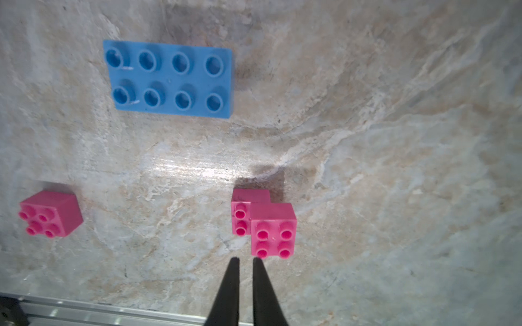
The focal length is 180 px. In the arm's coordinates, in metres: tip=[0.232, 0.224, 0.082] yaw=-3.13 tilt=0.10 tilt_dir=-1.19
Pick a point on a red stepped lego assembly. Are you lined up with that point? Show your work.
Red stepped lego assembly: pixel (265, 220)
Going straight down, the gripper lands at: (252, 225)
Gap right in the picture ≈ 0.008 m
Gap up in the picture ≈ 0.004 m
Picture right, in the arm's axes = (cos(yaw), sin(yaw)) = (cos(-3.13), sin(-3.13)) = (-1.000, -0.012)
Picture up, in the arm's axes = (-sin(yaw), cos(yaw)) = (0.012, -1.000)
Move = gap right × picture right + gap up × picture up = 0.008 × (-1.000, -0.012) + 0.004 × (0.012, -1.000) = (-0.008, -0.004) m
New position = tip + move = (0.232, 0.224) + (-0.008, -0.004) = (0.224, 0.220) m
Length of the move = √((-0.008)² + (-0.004)²) = 0.009 m
Lined up (within 0.02 m)? 0.009 < 0.02, so yes
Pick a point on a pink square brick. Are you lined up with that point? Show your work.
Pink square brick: pixel (51, 214)
Going straight down, the gripper lands at: (252, 225)
Gap right in the picture ≈ -0.171 m
Gap up in the picture ≈ -0.012 m, ignoring height (the point only appears above the landing spot because of the viewpoint)
Picture right, in the arm's axes = (cos(yaw), sin(yaw)) = (cos(-3.13), sin(-3.13)) = (-1.000, -0.012)
Picture up, in the arm's axes = (-sin(yaw), cos(yaw)) = (0.012, -1.000)
Move = gap right × picture right + gap up × picture up = -0.171 × (-1.000, -0.012) + (-0.012) × (0.012, -1.000) = (0.171, 0.014) m
New position = tip + move = (0.232, 0.224) + (0.171, 0.014) = (0.403, 0.238) m
Length of the move = √(0.171² + 0.014²) = 0.172 m
Lined up (within 0.02 m)? 0.172 ≥ 0.02, so no
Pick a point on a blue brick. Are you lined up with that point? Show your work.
Blue brick: pixel (165, 78)
Going straight down, the gripper lands at: (252, 225)
Gap right in the picture ≈ -0.045 m
Gap up in the picture ≈ 0.086 m
Picture right, in the arm's axes = (cos(yaw), sin(yaw)) = (cos(-3.13), sin(-3.13)) = (-1.000, -0.012)
Picture up, in the arm's axes = (-sin(yaw), cos(yaw)) = (0.012, -1.000)
Move = gap right × picture right + gap up × picture up = -0.045 × (-1.000, -0.012) + 0.086 × (0.012, -1.000) = (0.046, -0.085) m
New position = tip + move = (0.232, 0.224) + (0.046, -0.085) = (0.278, 0.139) m
Length of the move = √(0.046² + (-0.085)²) = 0.097 m
Lined up (within 0.02 m)? 0.097 ≥ 0.02, so no
